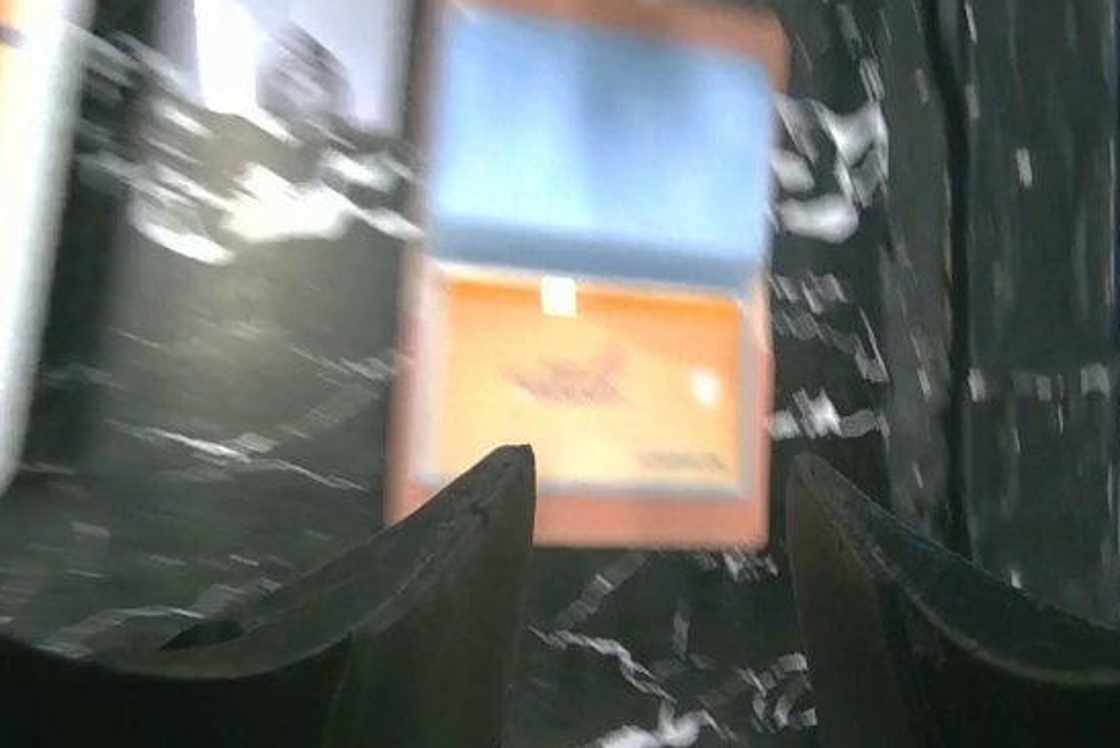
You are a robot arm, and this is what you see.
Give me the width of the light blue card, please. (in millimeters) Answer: 96 millimeters
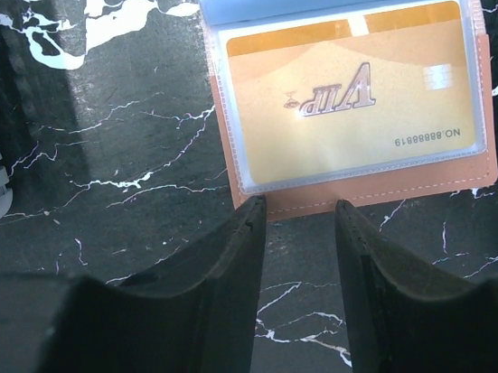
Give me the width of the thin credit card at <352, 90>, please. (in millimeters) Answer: 56 millimeters
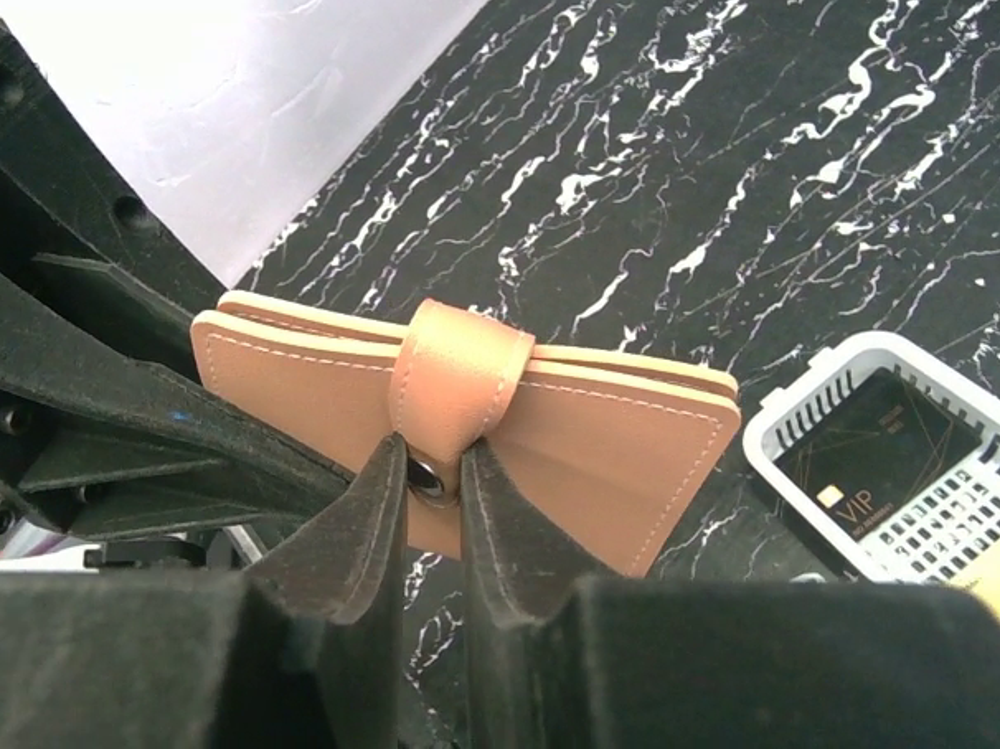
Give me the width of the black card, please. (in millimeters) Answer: 83 millimeters
